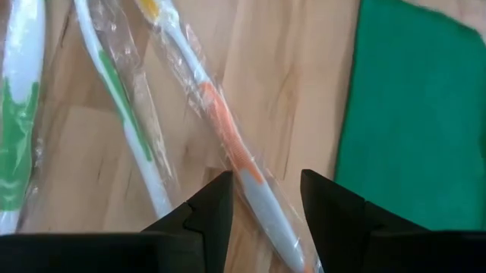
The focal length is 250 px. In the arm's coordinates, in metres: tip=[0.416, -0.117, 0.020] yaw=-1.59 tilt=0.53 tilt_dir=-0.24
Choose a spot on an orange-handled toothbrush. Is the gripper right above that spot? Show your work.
Orange-handled toothbrush: at (227, 136)
Going straight down, the gripper lands at: (262, 176)
Gap right in the image: about -0.019 m
Gap up in the image: about 0.021 m
Image right, in the arm's axes = (cos(yaw), sin(yaw)) = (cos(-1.59), sin(-1.59)) = (-0.019, -1.000)
Image up, in the arm's axes = (-sin(yaw), cos(yaw)) = (1.000, -0.019)
Move = gap right * image right + gap up * image up = -0.019 * (-0.019, -1.000) + 0.021 * (1.000, -0.019) = (0.021, 0.019) m
New position = tip + move = (0.416, -0.117) + (0.021, 0.019) = (0.437, -0.098) m
Length of the move = sqrt(0.021^2 + 0.019^2) = 0.028 m
Lined up (within 0.02 m)? 0.028 >= 0.02, so no
